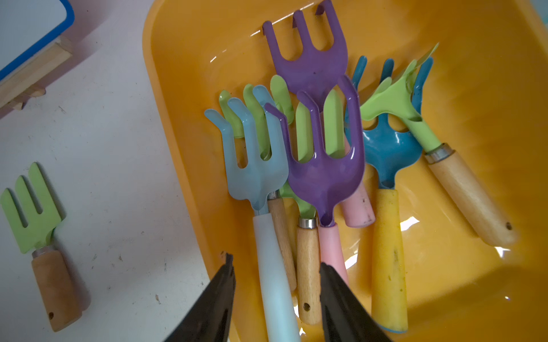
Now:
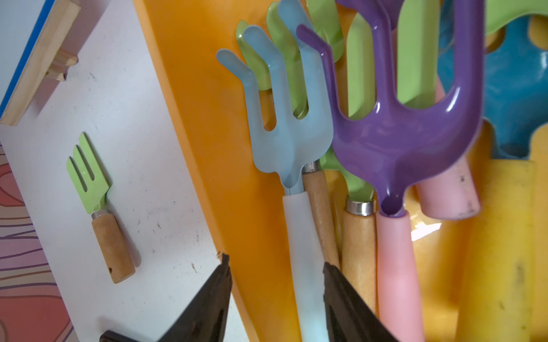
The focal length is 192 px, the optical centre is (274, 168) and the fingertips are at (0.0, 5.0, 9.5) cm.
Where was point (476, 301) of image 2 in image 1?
[378, 279]
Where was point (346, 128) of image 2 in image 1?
[296, 168]
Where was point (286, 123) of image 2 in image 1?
[255, 163]
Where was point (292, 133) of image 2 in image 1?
[259, 170]
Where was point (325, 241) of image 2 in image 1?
[284, 252]
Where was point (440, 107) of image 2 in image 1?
[347, 157]
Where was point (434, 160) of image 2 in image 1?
[346, 188]
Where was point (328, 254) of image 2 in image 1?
[286, 262]
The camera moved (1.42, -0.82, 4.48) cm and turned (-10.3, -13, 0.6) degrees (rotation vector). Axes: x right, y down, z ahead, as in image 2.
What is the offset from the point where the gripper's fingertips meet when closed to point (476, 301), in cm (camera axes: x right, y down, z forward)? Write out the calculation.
In image 1: (378, 279)
Lens distortion: small
Without the rotation = (378, 279) rotated by (10.3, 13, -0.6) degrees = (431, 249)
Parallax in y = 249 - 301 = -52 px
Pixels from centre = 249 - 168 = 81 px
Depth = (focal length * move down - pixels from centre * move ahead) / parallax = (192 * (-0.82) - 81 * 4.48) / (-52) = (-157.44 - 362.88) / (-52) = -520.32 / (-52) = 10.0 cm
Right of the camera: about 10.6 cm
Down from the camera: about 6.5 cm
From the fingertips = (right, down, depth) - fingertips = (10.6, 6.5, 10.0) - (0.0, 5.0, 9.5) = (10.6, 1.5, 0.5) cm
Between the fingers? no
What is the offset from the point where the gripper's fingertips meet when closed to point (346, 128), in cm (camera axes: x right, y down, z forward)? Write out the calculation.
In image 1: (296, 168)
Lens distortion: small
Without the rotation = (296, 168) rotated by (10.3, 13, -0.6) degrees = (343, 131)
Parallax in x = 343 - 346 = -3 px, too small to triangulate
Depth: about 11.3 cm
Right of the camera: about 4.2 cm
Down from the camera: about -2.2 cm
From the fingertips = (right, down, depth) - fingertips = (4.2, -2.2, 11.3) - (0.0, 5.0, 9.5) = (4.2, -7.2, 1.8) cm
Between the fingers? no
